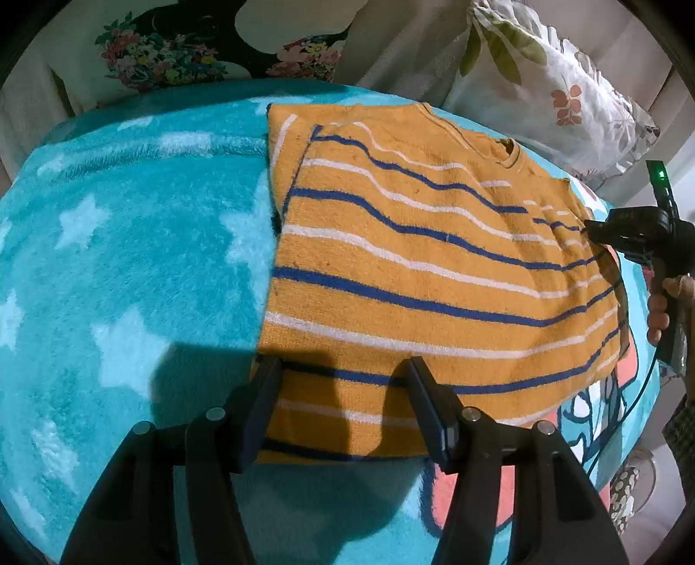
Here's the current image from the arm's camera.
farthest of pixel 279,119 and the turquoise blanket at 130,261 = Pixel 279,119
nearest pick (pixel 143,211, pixel 130,318) = Pixel 130,318
direct distance pixel 458,382–the turquoise blanket at 130,261 = 19.6 centimeters
spatial distance pixel 438,295 to pixel 279,119 = 14.8 centimeters
est. distance pixel 394,205 to pixel 130,318 = 16.1 centimeters
